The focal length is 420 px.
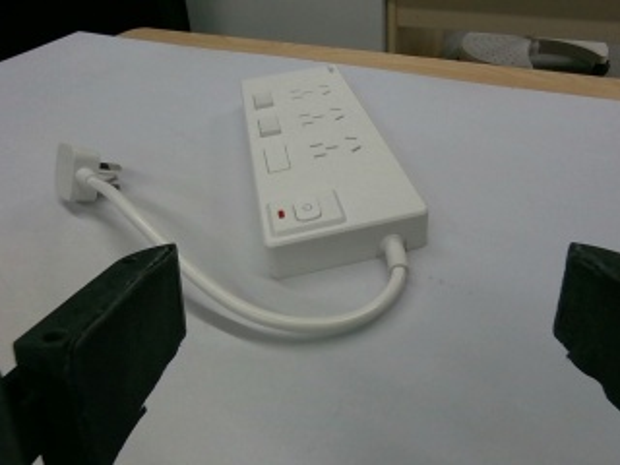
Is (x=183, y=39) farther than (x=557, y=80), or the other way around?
(x=183, y=39)

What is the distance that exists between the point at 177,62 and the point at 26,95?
6.33 inches

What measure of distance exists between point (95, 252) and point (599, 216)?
0.956 feet

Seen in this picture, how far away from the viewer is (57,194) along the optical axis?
1.015 ft

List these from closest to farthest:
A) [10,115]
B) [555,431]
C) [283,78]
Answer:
[555,431], [283,78], [10,115]

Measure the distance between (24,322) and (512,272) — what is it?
0.249m

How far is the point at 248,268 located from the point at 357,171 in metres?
0.083

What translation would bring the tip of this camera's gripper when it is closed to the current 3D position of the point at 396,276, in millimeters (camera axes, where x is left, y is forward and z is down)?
(-27, 90, 15)

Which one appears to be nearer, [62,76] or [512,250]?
[512,250]

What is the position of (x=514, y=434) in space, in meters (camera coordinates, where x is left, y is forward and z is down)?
(-0.076, 0.151, 0.075)

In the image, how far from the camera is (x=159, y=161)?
0.326 m

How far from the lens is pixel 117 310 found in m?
0.071

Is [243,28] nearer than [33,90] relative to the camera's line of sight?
No

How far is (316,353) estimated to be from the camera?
187 mm

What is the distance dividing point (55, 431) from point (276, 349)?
13.3 cm

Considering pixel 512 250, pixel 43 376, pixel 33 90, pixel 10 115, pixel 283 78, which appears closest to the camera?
pixel 43 376

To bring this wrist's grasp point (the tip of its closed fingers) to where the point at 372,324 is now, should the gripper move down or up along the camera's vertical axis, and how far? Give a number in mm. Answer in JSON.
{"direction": "down", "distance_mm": 36}

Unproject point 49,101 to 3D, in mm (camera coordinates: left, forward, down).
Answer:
(266, 444, -134)

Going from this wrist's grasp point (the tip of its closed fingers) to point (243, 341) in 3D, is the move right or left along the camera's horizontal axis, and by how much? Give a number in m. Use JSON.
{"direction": "left", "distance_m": 0.046}

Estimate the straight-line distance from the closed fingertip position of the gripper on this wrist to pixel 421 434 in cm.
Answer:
8.7

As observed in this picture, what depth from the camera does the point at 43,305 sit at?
0.750 feet

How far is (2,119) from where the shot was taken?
16.64 inches

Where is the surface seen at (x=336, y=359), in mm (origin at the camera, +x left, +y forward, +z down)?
(-12, 184, 56)

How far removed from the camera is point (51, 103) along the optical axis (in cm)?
43.7

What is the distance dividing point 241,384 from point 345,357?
0.046 metres

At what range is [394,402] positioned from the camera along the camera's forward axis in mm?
167

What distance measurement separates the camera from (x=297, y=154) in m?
0.266
